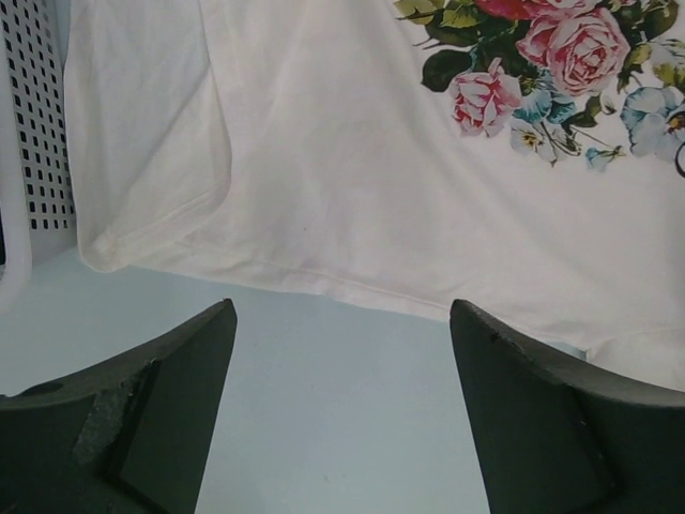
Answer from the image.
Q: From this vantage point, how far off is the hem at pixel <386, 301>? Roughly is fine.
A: 0.31 m.
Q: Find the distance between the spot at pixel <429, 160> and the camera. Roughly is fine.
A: 0.30 m.
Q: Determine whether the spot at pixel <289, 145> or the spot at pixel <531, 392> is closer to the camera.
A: The spot at pixel <531, 392>.
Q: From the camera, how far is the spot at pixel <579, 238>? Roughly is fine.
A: 0.30 m.
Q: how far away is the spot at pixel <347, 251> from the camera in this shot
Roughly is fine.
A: 0.31 m.
